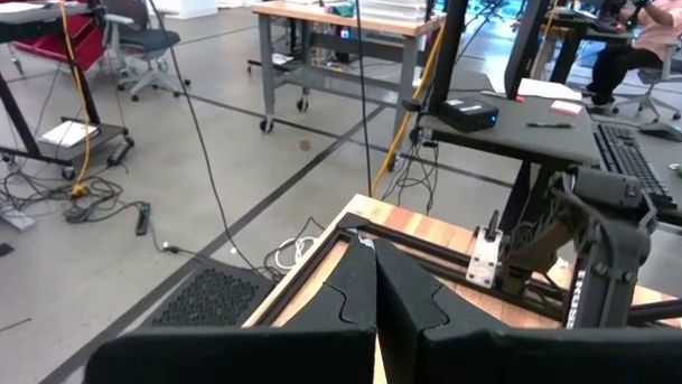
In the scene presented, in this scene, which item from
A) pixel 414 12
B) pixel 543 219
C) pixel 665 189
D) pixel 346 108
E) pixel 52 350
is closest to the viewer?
pixel 543 219

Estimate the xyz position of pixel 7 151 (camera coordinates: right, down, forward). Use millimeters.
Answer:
(-2283, -276, 2474)

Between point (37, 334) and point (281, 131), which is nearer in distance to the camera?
point (37, 334)

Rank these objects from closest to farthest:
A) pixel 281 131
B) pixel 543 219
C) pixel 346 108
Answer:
pixel 543 219
pixel 281 131
pixel 346 108

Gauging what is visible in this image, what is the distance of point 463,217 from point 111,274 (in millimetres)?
2038

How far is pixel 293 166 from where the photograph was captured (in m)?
2.811

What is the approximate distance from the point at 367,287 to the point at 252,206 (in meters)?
2.359

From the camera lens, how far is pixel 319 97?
401.0cm

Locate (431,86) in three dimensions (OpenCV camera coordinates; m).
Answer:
(0.263, -0.305, 1.052)

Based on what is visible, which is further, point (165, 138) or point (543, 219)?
point (165, 138)

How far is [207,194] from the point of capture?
2.459 meters

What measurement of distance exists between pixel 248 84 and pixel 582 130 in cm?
383.3

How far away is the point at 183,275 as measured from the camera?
183.8 cm

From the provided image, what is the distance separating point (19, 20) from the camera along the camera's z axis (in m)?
2.040

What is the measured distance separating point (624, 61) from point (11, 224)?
15.750ft

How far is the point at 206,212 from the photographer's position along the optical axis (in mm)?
2303

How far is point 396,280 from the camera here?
0.251 feet

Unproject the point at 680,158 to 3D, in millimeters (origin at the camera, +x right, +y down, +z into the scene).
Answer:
(987, -98, 1039)

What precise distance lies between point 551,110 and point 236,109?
312.6cm

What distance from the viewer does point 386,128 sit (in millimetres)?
3448

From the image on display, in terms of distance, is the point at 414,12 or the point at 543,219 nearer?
the point at 543,219

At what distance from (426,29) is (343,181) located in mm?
1137

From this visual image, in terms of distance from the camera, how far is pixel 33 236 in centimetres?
199.7
